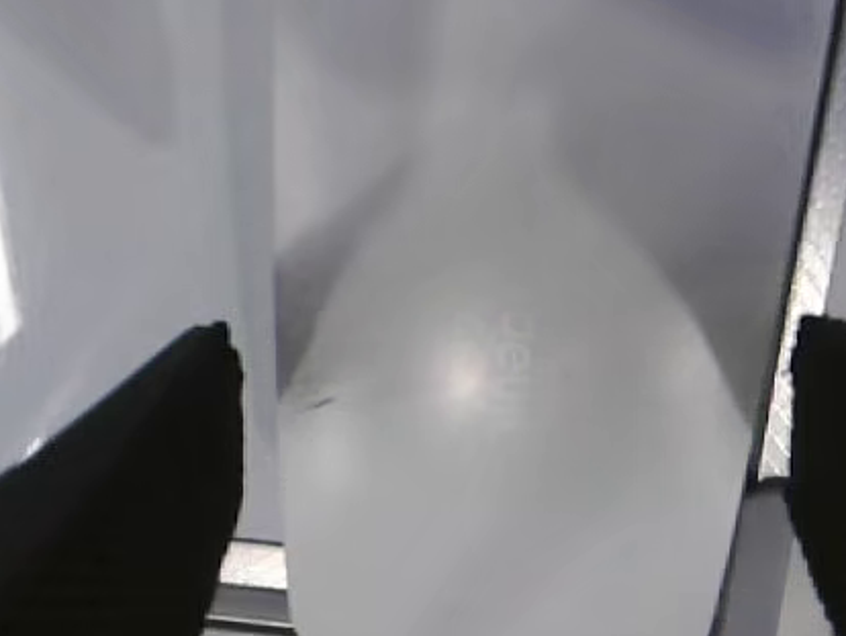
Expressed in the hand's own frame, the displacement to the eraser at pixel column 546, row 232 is 0.2 inches right, 0.6 inches up and 0.3 inches forward.
